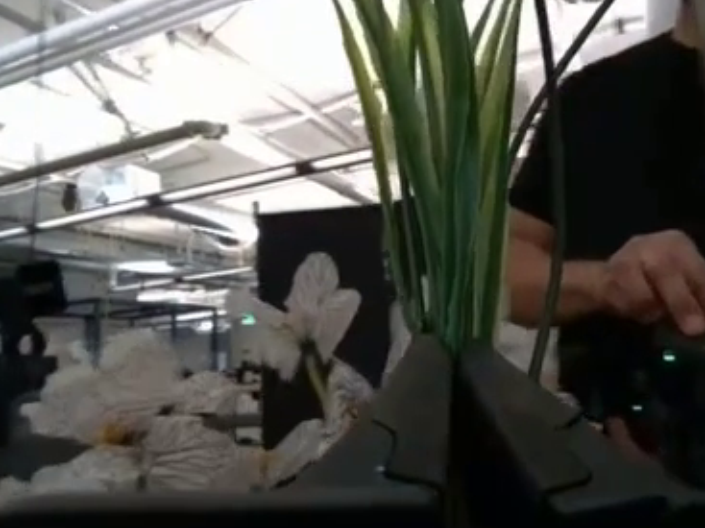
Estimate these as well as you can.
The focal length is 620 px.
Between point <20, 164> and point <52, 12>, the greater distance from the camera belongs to point <20, 164>.
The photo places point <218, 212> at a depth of 4.91m.
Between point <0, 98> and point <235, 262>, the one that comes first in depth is point <0, 98>.
